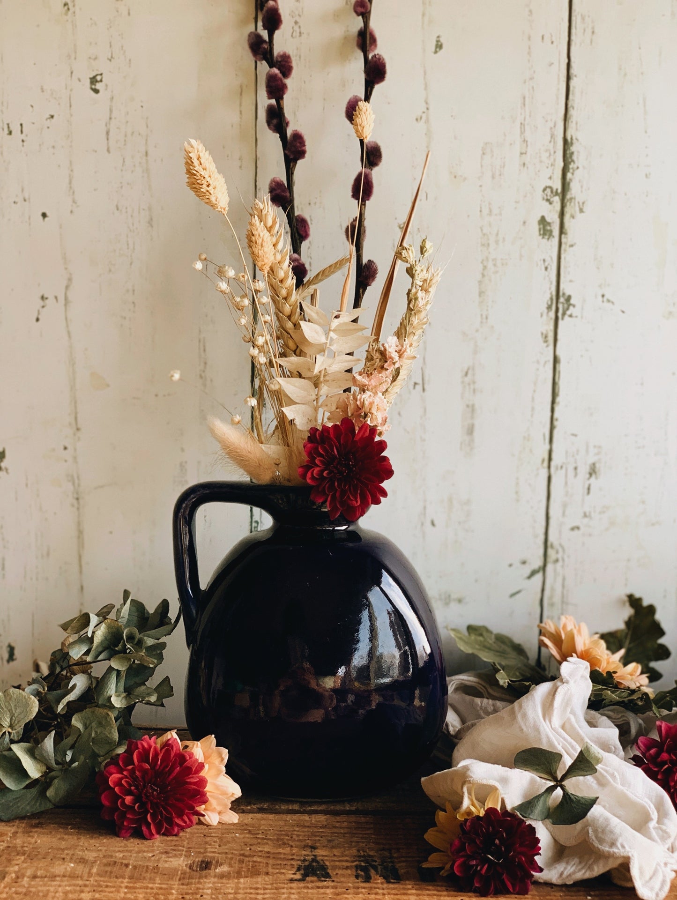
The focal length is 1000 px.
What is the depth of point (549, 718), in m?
0.596
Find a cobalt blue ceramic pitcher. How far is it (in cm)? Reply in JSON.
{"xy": [309, 649], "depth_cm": 58.5}
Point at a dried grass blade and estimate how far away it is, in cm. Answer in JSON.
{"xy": [395, 260], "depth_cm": 64.2}
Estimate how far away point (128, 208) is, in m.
0.715
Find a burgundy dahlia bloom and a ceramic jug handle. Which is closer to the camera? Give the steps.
Burgundy dahlia bloom: pixel (152, 788), depth ≈ 56.8 cm
Ceramic jug handle: pixel (188, 535), depth ≈ 64.1 cm
Comparison: 56.8 < 64.1
Closer: burgundy dahlia bloom
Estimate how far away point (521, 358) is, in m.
0.737
